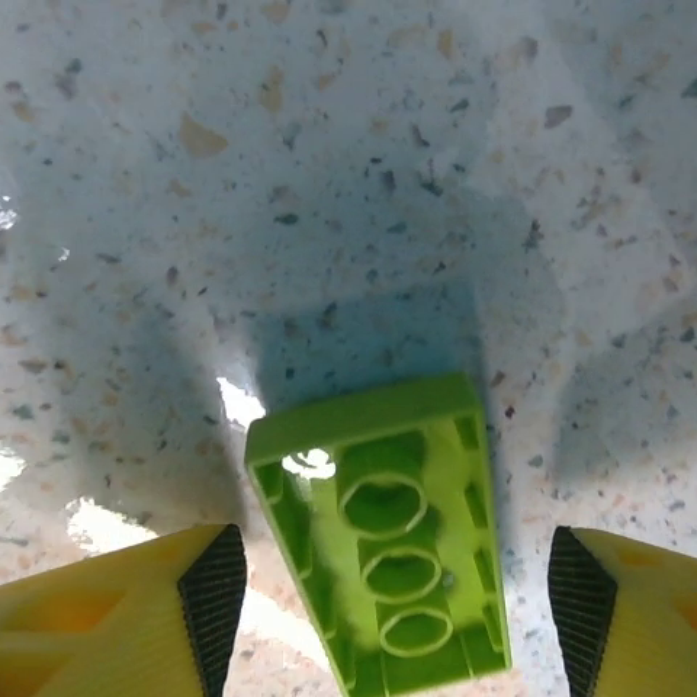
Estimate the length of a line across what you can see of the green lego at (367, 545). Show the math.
Physical span: about 3.2 cm
Endpoints: (287, 563), (494, 517)
Apparent span = sqrt((494 - 287)^2 + (563 - 517)^2) = 212 px
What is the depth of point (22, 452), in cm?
8.3
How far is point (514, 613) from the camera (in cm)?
12.1
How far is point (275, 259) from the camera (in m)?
0.074
